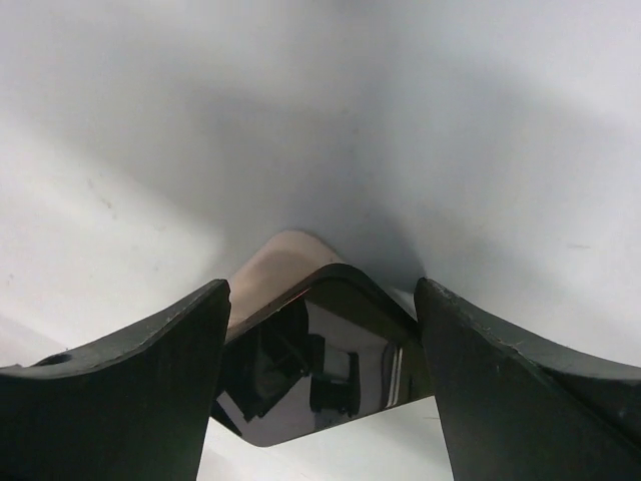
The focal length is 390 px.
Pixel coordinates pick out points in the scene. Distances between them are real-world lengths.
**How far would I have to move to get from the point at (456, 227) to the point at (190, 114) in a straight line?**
The distance of the point at (456, 227) from the point at (190, 114) is about 9.9 centimetres.

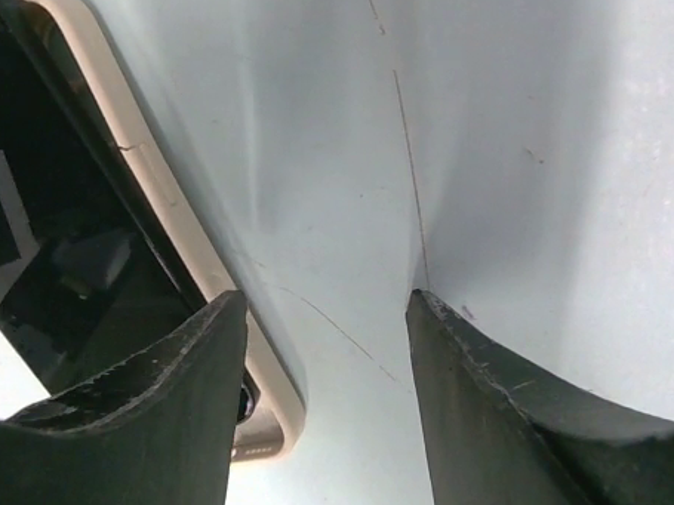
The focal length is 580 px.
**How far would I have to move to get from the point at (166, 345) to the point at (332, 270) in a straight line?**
The distance of the point at (166, 345) from the point at (332, 270) is about 6.5 centimetres.

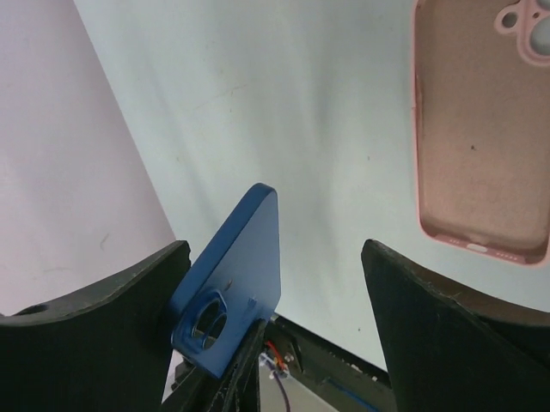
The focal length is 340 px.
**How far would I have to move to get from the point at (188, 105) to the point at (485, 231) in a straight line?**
The distance of the point at (188, 105) from the point at (485, 231) is about 34.6 centimetres.

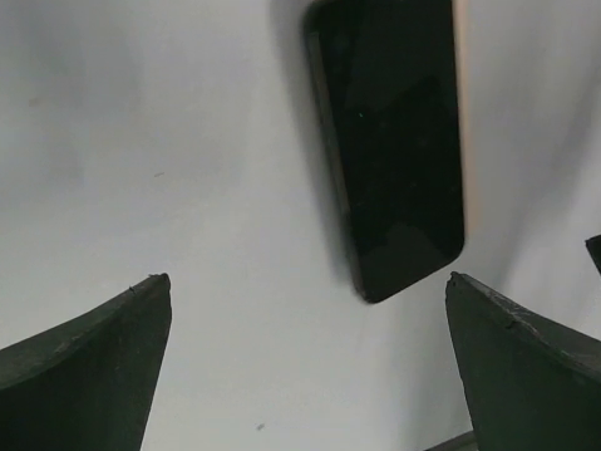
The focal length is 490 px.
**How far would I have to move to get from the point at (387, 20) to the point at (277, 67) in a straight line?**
The distance of the point at (387, 20) from the point at (277, 67) is about 5.0 centimetres.

